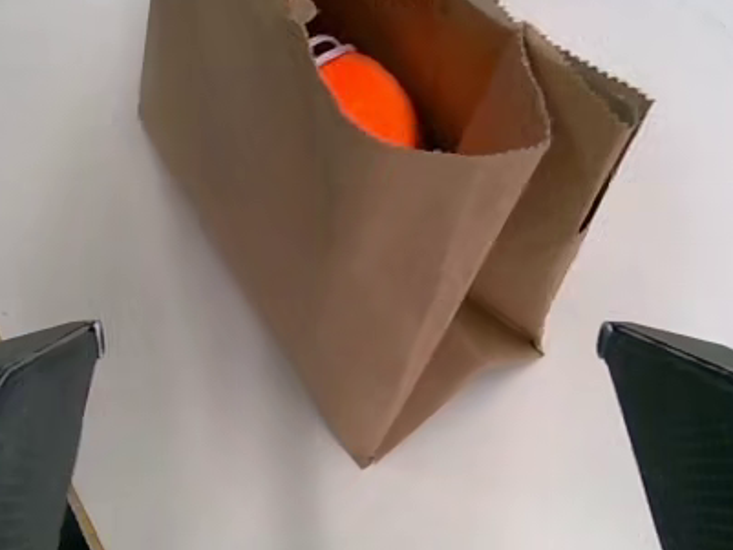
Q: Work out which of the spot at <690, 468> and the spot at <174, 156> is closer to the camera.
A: spot at <690, 468>
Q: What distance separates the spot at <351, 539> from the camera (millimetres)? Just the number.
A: 259
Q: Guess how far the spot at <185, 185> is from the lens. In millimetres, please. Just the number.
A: 295
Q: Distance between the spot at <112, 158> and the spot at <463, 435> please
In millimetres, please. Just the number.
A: 198
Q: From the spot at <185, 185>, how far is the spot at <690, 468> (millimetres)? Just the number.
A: 246
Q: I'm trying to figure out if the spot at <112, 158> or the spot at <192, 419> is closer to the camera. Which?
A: spot at <192, 419>
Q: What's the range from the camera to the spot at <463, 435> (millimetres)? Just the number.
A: 278
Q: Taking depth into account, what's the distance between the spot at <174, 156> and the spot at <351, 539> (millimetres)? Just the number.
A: 165
